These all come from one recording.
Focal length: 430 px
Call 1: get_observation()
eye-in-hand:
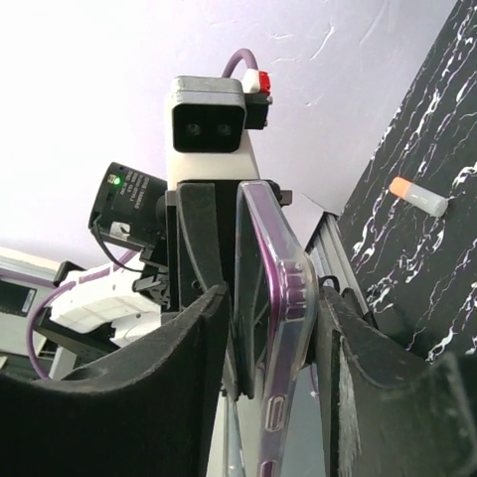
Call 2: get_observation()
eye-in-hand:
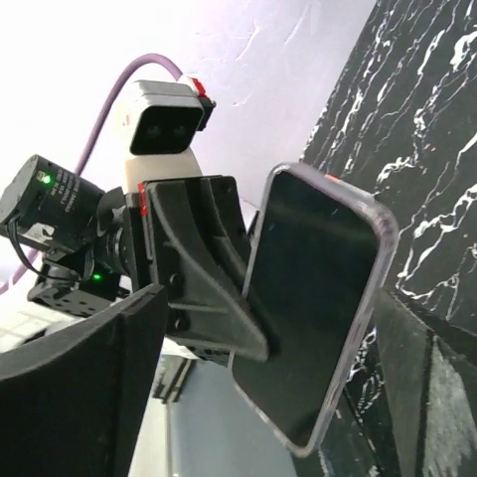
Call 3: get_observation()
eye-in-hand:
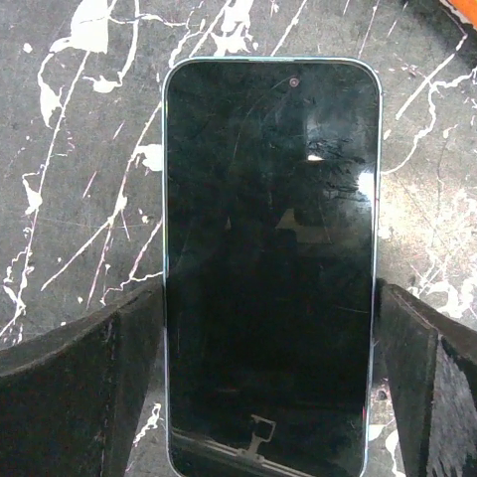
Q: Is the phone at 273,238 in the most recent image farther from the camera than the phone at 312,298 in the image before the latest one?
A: No.
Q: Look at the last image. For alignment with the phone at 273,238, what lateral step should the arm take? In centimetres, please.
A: Right by 0.2 centimetres.
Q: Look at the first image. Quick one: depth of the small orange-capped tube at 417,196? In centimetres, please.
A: 52.3 centimetres.
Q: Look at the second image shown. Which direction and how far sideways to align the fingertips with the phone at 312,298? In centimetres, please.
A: Right by 1.8 centimetres.
